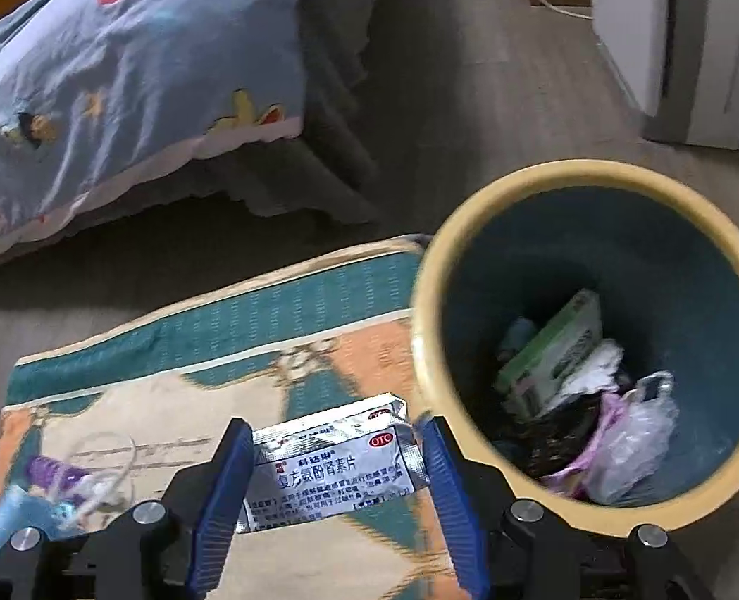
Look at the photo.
the surface at <513, 93> depth estimate (cm): 77.1
the silver medicine blister pack at <334, 475>/the blue quilt at <119, 77> closer to camera: silver medicine blister pack
farther from lens, the surface at <100, 276> or the surface at <198, 60>: surface at <100, 276>
sensor-to-surface at <91, 405> distance (cm): 34.7
camera depth of the surface at <218, 428> (cm): 29.7
the surface at <270, 381> camera depth (cm): 30.5
